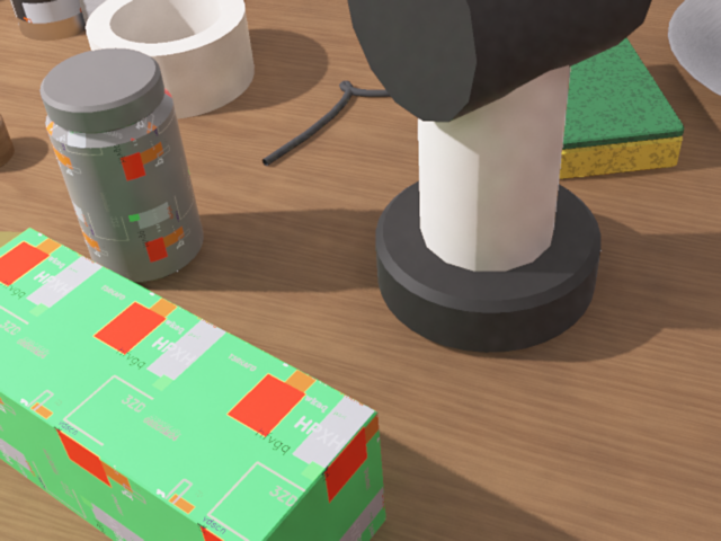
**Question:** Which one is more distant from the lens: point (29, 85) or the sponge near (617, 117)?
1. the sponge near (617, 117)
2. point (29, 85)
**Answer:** 2. point (29, 85)

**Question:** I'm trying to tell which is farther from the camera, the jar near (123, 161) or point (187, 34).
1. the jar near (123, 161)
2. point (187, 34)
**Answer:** 2. point (187, 34)

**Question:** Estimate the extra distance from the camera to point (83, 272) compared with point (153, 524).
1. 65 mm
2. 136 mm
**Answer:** 1. 65 mm

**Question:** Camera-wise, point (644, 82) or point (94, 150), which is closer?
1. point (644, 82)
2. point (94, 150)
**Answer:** 2. point (94, 150)

